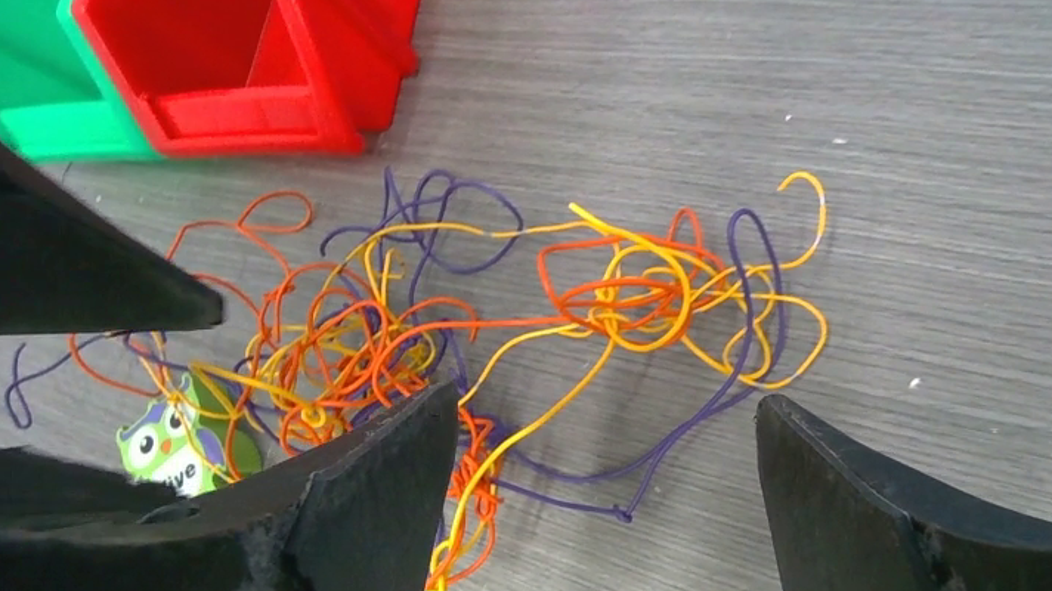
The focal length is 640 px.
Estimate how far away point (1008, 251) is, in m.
0.205
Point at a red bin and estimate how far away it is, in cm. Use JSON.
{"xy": [259, 62], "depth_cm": 33.9}
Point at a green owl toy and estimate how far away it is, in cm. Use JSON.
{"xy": [154, 443], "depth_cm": 27.8}
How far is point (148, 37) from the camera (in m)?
0.289
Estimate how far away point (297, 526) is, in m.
0.076
